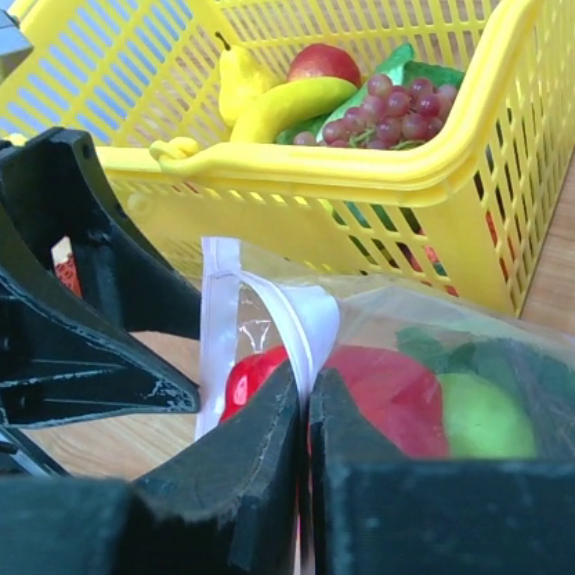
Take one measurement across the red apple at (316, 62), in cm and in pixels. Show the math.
True size ≈ 6.1 cm
Opposite edges: (293, 61), (356, 66)
Size in pixels = √((356 − 293)² + (66 − 61)²) = 63 px
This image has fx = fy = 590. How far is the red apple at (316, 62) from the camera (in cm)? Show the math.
Depth = focal length × true size / size in pixels = 590 × 6.1 / 63 = 57.1 cm
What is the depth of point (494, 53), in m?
0.231
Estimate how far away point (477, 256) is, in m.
0.305
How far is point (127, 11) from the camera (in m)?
0.554
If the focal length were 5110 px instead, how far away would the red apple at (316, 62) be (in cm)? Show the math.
Depth = focal length × true size / size in pixels = 5110 × 6.1 / 63 = 494.8 cm
